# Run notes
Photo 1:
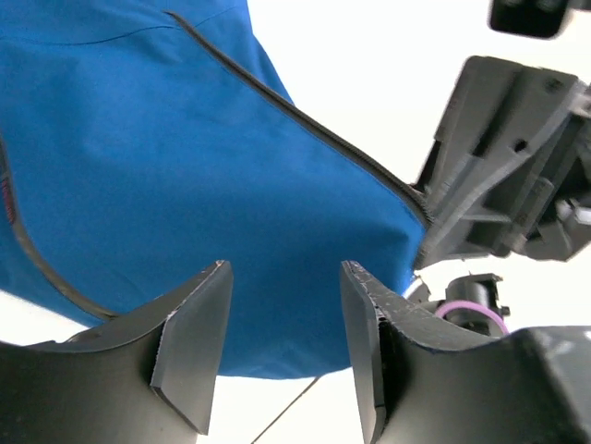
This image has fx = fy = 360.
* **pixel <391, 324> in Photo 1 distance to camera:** 8.0 cm
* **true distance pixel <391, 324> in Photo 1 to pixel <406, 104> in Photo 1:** 76.9 cm
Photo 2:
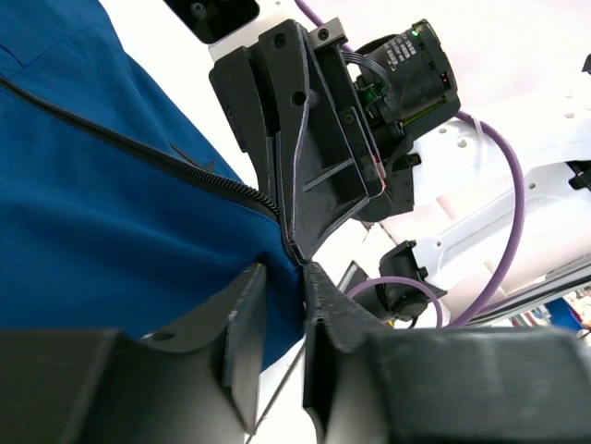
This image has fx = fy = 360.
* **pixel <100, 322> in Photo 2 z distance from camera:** 18.6 cm
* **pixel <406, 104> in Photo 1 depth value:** 76.4 cm
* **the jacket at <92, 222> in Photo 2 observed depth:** 19.3 cm
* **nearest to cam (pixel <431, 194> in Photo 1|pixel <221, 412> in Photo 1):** Pixel <431, 194> in Photo 1
